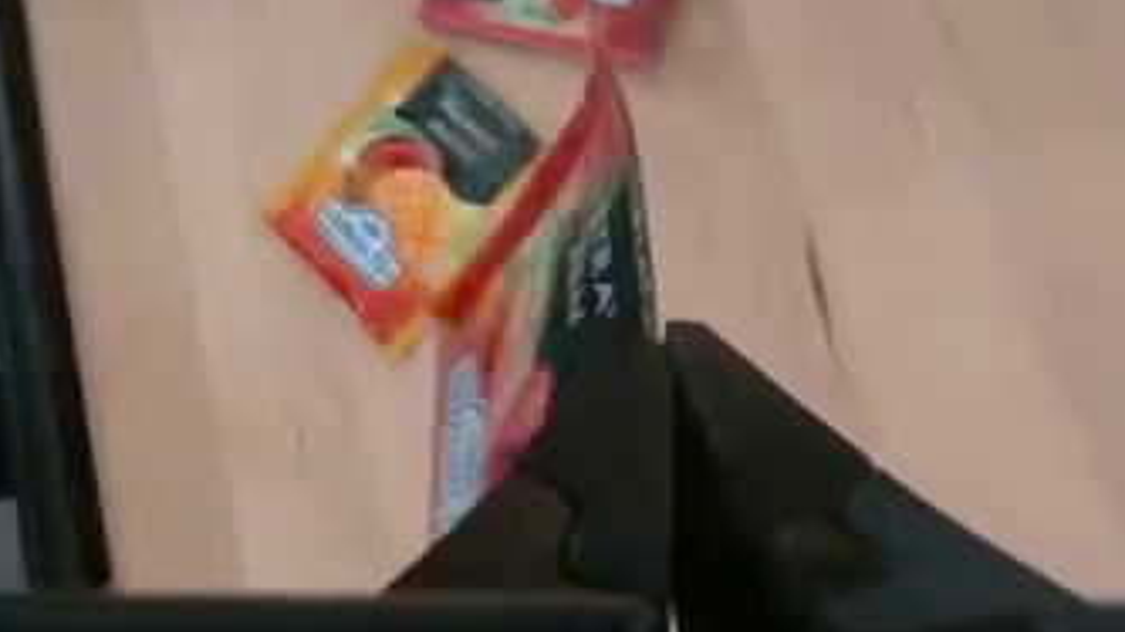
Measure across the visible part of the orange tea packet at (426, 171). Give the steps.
True span ≈ 7.4 cm
Edges: (332, 283), (491, 95)
Apparent span = sqrt((491 - 332)^2 + (283 - 95)^2) = 246 px
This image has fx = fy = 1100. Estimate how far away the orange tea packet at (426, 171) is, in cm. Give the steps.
Distance = focal length * true span / apparent span = 1100 * 7.4 / 246 = 33.1 cm
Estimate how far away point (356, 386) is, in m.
0.33
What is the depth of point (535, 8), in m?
0.33
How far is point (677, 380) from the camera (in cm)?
9.4
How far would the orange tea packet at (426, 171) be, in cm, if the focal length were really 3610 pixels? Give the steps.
Distance = focal length * true span / apparent span = 3610 * 7.4 / 246 = 108.6 cm
